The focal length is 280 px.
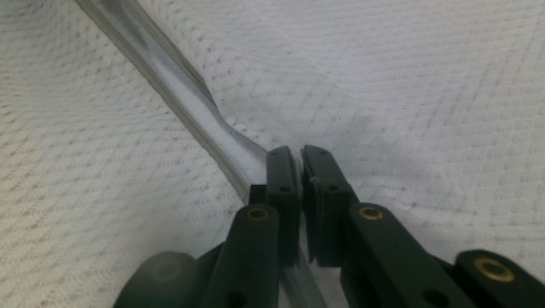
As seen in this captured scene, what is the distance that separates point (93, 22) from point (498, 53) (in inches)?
8.36

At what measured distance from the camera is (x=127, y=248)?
94 millimetres

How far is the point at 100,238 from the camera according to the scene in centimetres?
9.6

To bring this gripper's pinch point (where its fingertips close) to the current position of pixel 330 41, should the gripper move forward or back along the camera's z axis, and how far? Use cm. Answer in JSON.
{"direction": "forward", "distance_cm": 3.7}

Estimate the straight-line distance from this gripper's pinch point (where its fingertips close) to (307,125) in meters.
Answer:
0.02

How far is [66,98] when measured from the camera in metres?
0.14

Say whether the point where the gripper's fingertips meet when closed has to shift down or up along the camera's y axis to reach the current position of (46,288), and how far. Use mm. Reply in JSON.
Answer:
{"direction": "down", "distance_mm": 44}

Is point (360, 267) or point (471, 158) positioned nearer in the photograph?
point (360, 267)

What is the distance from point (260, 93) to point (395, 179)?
6.5 centimetres

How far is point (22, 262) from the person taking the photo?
0.10 m

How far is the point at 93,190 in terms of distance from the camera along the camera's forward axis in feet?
0.34

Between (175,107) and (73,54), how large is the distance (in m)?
0.08

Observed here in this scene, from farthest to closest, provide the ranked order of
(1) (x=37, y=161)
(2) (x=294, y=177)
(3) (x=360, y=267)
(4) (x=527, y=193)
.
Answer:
(1) (x=37, y=161) > (4) (x=527, y=193) > (2) (x=294, y=177) > (3) (x=360, y=267)

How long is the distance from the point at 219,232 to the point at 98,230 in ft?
0.14

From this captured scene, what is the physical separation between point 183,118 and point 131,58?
2.15 inches

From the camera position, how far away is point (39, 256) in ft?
0.33

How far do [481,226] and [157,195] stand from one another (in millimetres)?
117

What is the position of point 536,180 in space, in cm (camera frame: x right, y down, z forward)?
(10.3, 1.0, 10.7)

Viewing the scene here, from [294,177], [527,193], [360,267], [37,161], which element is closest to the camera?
[360,267]

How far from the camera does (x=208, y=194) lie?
4.03 inches

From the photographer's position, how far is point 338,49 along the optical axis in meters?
0.15

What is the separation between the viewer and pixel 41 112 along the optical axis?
0.489 ft

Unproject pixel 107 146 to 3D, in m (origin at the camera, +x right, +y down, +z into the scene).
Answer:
(-0.069, -0.003, 0.116)

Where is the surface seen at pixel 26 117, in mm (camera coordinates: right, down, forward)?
(-132, -20, 149)

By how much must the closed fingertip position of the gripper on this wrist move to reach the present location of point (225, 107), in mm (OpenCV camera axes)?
(-29, -29, 9)

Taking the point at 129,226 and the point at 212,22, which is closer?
the point at 129,226
